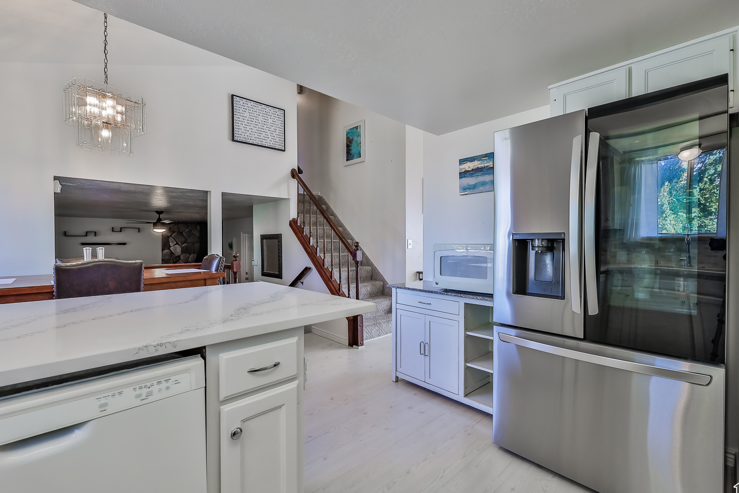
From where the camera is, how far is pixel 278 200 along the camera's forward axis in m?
5.67

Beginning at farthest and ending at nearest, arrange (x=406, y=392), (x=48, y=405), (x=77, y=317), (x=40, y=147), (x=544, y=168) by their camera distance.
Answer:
(x=40, y=147) → (x=406, y=392) → (x=544, y=168) → (x=77, y=317) → (x=48, y=405)

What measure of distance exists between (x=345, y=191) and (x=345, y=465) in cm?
500

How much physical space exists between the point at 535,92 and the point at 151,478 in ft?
8.91

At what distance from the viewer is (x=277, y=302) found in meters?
1.47

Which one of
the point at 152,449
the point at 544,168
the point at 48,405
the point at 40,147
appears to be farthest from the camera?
the point at 40,147

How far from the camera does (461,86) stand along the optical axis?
2.14 metres

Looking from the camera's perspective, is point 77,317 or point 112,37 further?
point 112,37

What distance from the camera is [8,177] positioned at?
338cm

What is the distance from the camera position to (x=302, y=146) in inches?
294

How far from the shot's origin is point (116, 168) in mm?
3973

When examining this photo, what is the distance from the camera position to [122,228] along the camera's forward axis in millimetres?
8516

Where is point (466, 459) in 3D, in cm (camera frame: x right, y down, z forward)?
(56, 122, 190)

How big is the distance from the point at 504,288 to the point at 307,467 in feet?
4.89

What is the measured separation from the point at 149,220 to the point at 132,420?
29.8 feet

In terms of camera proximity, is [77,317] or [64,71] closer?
[77,317]

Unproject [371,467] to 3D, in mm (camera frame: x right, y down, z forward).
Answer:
(11, 1223, 1836)

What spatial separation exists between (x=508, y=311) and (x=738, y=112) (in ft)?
4.26

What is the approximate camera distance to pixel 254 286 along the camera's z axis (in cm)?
198

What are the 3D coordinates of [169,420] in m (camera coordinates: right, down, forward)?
(-0.56, 0.49, 0.94)

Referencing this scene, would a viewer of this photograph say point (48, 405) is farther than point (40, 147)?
No

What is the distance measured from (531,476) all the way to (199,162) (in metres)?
4.95

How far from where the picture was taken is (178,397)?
0.95 meters
